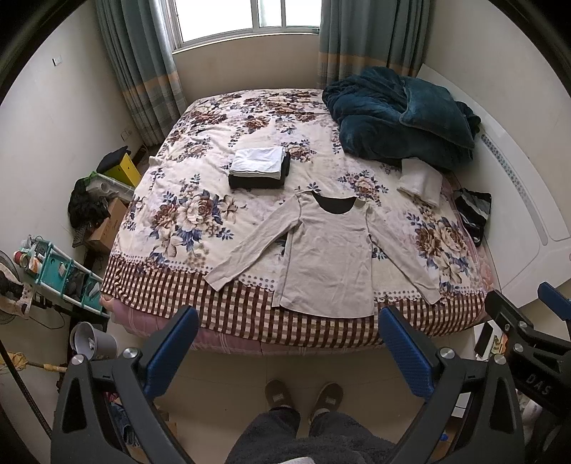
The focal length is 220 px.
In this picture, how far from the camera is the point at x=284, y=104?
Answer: 142.2 cm
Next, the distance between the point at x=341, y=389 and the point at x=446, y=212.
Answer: 105.7 cm
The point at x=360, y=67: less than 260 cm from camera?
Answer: yes
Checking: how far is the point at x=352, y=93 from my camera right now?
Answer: 110.1 cm
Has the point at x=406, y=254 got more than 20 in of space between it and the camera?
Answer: yes
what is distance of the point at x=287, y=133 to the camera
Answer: 117.9 cm
